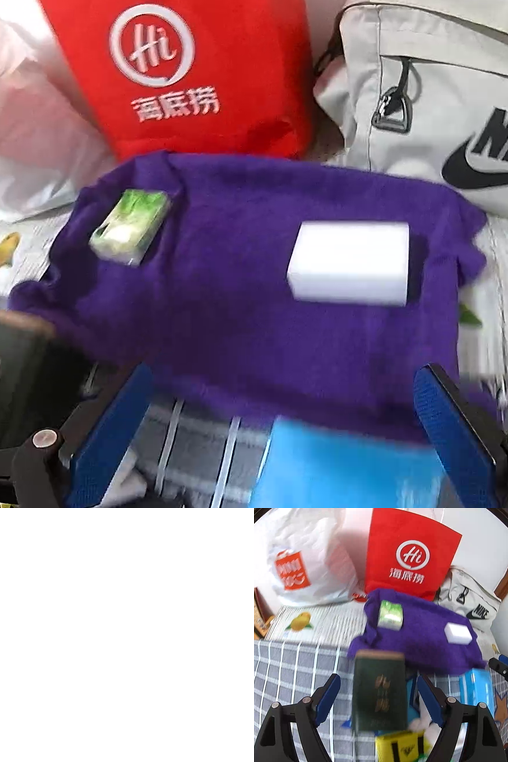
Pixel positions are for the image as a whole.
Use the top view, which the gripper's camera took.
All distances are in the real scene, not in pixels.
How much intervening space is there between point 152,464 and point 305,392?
0.384 ft

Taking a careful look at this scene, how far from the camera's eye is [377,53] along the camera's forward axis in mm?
248

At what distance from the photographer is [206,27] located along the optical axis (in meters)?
0.246

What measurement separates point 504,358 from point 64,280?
0.361 m

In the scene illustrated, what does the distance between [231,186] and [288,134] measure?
7.3 centimetres

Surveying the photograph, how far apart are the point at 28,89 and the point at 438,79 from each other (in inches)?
16.27

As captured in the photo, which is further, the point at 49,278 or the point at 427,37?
the point at 49,278

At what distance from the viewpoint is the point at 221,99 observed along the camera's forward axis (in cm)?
30.0

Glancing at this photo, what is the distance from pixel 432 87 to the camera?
0.229m

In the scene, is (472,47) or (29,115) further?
(29,115)

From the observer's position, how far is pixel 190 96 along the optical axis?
1.002 ft

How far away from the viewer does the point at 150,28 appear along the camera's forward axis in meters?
0.254

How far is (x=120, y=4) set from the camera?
0.237m

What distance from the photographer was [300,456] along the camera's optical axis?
0.473 ft

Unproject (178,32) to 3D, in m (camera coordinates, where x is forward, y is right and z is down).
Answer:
(0.253, -0.066, -0.185)

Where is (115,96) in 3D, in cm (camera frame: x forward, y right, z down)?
(32.5, -14.6, -16.3)
